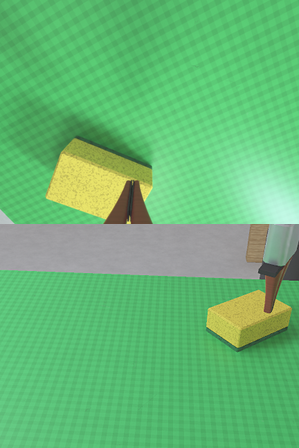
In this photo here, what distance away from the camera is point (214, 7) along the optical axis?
16.2 centimetres

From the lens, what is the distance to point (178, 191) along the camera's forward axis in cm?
22.8

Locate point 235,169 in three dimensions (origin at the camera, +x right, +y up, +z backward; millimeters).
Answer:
(108, -73, -217)

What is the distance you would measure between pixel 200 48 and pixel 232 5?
0.153 feet

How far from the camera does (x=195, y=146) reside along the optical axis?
0.681ft

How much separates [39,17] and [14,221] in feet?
0.900

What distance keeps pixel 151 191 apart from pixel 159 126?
0.094 m

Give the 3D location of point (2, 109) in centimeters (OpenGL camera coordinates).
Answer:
(-16.5, 0.3, -19.3)

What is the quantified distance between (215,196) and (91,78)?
0.710 ft

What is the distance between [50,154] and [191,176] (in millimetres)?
178

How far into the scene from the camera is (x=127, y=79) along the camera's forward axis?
18.3 cm

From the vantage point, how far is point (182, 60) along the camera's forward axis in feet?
0.580

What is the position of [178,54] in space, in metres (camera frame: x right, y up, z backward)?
(0.030, 0.059, -0.175)

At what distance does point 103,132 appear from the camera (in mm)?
202

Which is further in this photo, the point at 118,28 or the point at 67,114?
the point at 67,114

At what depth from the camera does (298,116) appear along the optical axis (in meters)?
0.195

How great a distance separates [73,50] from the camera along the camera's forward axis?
0.174 m

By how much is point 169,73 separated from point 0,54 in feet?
0.571

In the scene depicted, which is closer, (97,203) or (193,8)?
(193,8)

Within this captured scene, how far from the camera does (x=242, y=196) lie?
0.230 m
